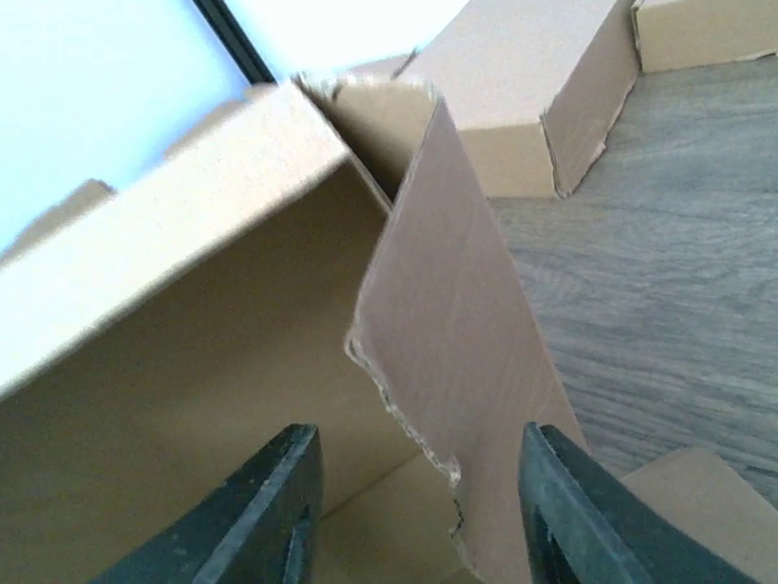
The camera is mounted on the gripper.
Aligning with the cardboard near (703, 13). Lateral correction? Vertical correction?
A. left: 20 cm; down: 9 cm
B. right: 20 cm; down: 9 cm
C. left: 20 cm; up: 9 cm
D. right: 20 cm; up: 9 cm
D
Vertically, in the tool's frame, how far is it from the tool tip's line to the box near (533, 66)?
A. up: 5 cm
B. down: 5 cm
A
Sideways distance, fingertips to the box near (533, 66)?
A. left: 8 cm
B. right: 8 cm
B
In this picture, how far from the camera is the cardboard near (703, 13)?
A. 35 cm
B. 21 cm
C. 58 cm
A
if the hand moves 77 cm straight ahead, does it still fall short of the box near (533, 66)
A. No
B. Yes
A
